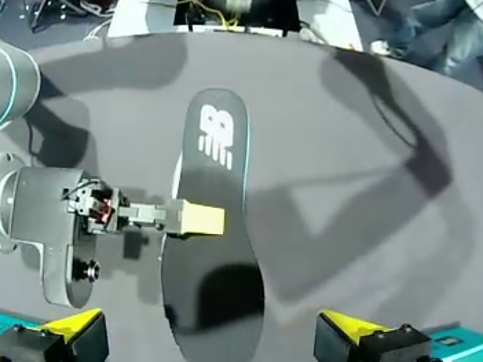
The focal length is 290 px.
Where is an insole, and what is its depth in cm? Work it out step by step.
Position in the image: (215, 240)
Endpoints: (167, 233), (248, 233)
Size in pixels = 248 - 167 = 81 px
True size ~ 6.8 cm
Distance from the camera = focal length * true size / size in pixels = 290 * 6.8 / 81 = 24.3 cm
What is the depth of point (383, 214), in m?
0.498
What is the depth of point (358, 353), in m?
0.072
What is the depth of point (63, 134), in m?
0.495
